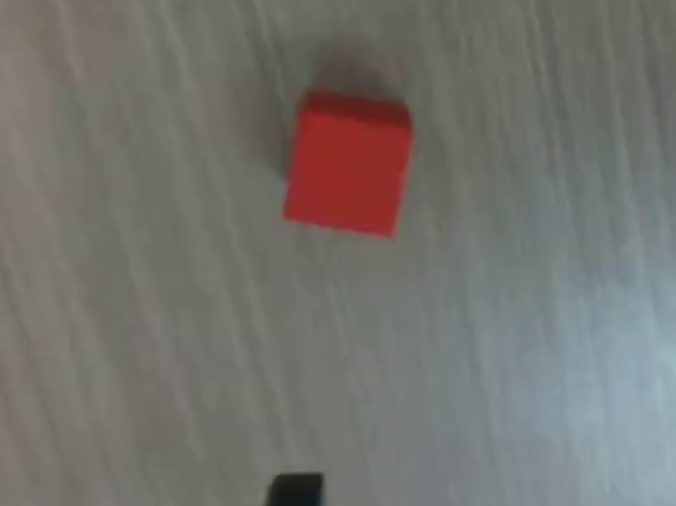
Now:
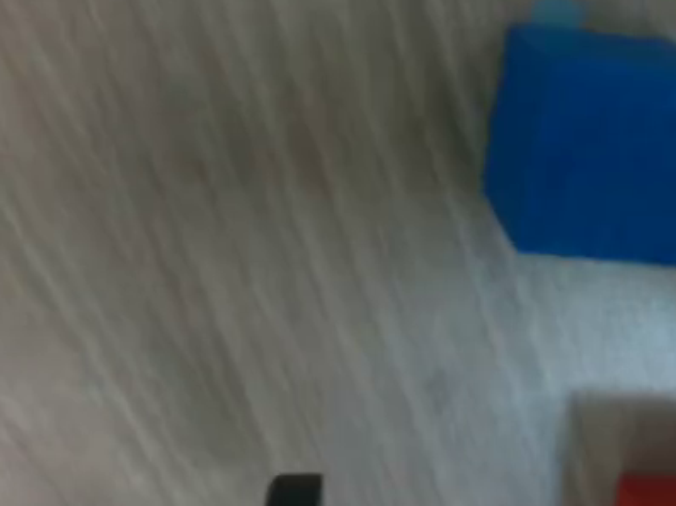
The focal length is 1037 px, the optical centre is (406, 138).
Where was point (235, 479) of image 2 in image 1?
[44, 55]
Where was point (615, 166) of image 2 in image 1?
out of view
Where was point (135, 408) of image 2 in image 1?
out of view
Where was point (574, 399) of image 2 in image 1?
[278, 29]
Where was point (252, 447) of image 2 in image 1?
[56, 33]
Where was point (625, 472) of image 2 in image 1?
[312, 88]
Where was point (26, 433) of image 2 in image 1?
out of view
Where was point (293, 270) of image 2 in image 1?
out of view
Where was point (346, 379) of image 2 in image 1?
out of view
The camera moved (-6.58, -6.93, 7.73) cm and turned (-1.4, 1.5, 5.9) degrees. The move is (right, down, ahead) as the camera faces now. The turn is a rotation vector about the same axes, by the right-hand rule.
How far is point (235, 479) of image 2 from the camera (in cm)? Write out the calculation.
Same point in image 1: (44, 55)
Lens distortion: small
With the camera's turn undone = (44, 55) rotated by (1.4, -1.5, -5.9) degrees = (5, 68)
Shift in y = 68 - 479 = -411 px
Pixels from centre = 68 - 138 = -70 px
Depth = (focal length * move down - pixels from centre * move ahead) / shift = (1037 * (-6.93) - (-70) * 7.73) / (-411) = (-7186.41 - (-541.1)) / (-411) = -6645.31 / (-411) = 16.2 cm
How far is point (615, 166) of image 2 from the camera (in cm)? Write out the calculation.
Same point in image 1: out of view, so can't triangulate
Depth: about 12.7 cm
